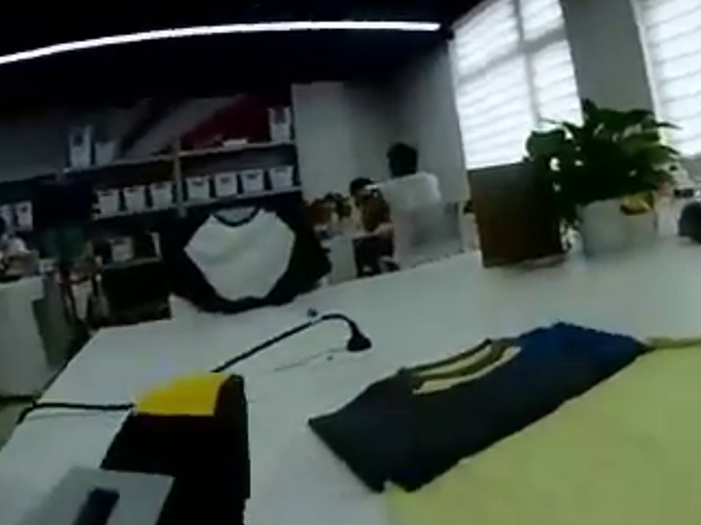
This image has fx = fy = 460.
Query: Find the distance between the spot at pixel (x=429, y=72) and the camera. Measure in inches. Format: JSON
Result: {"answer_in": 189.1}
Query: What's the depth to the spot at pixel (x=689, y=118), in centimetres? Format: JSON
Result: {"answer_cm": 199.1}
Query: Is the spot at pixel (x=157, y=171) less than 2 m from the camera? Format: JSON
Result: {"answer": false}
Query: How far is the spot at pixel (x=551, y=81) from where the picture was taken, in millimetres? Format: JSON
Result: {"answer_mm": 3045}
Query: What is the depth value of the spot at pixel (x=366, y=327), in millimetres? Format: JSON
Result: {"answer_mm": 780}
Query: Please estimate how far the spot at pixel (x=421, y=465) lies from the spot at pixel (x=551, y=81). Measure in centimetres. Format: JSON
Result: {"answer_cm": 344.4}
